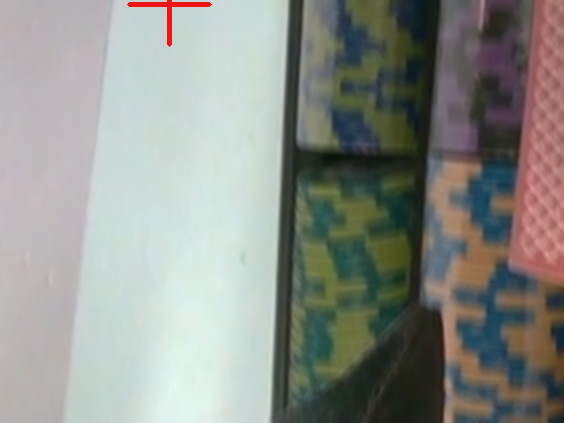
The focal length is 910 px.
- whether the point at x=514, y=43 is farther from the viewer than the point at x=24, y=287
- No.
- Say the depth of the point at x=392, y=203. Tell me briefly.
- 22.3 centimetres.
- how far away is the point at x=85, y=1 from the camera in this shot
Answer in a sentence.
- It's roughly 50.3 centimetres from the lens.
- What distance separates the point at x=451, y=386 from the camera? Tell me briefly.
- Around 18.9 centimetres.
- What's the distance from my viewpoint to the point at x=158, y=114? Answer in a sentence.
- I'd say 44.1 centimetres.
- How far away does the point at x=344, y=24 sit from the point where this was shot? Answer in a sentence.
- The point at x=344, y=24 sits about 22.1 centimetres away.
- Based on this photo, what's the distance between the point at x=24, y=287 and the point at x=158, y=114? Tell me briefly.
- About 17.5 centimetres.
